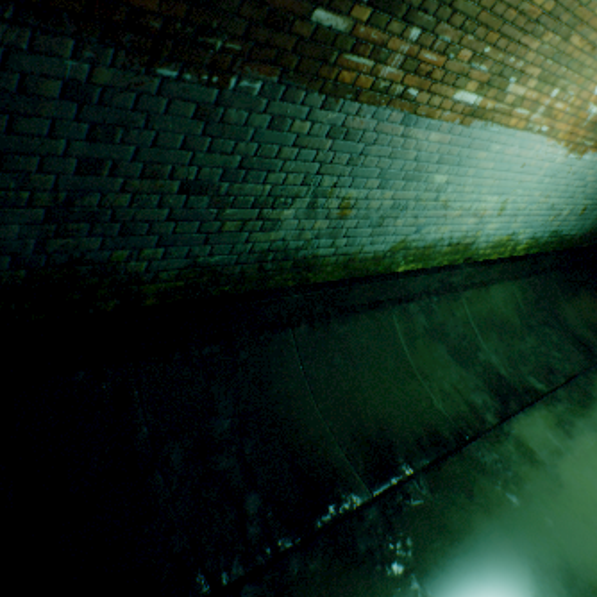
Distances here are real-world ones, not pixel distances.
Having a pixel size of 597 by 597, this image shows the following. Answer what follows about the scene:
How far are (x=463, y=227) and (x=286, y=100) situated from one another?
3.07 meters

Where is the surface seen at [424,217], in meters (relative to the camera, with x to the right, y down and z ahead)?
(1.13, -0.73, 4.94)

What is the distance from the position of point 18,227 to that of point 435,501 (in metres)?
3.34

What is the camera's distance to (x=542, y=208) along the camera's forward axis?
6.52 m

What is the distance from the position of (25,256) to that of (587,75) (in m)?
4.69

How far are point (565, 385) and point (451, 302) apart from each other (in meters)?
1.86

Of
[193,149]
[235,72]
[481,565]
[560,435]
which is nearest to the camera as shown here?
[235,72]

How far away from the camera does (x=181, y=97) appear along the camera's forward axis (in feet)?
8.90

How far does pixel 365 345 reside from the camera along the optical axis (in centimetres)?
494

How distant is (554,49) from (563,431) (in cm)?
378

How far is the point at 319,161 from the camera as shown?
361cm

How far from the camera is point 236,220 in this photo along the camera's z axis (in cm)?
358

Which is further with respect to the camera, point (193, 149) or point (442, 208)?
point (442, 208)

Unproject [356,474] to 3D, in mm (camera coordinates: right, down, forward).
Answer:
(424, 1172, 4126)

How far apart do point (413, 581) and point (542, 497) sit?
170 cm

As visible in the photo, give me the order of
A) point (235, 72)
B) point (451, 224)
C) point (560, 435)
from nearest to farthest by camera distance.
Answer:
1. point (235, 72)
2. point (451, 224)
3. point (560, 435)

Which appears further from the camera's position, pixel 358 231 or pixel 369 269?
pixel 369 269

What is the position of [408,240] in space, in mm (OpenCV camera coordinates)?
(1003, -538, 5072)

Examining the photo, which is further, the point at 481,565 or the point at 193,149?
the point at 481,565

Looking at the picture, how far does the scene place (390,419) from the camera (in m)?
4.65

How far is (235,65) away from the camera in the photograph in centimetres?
273

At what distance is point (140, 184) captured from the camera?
117 inches

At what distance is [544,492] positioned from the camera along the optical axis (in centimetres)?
496
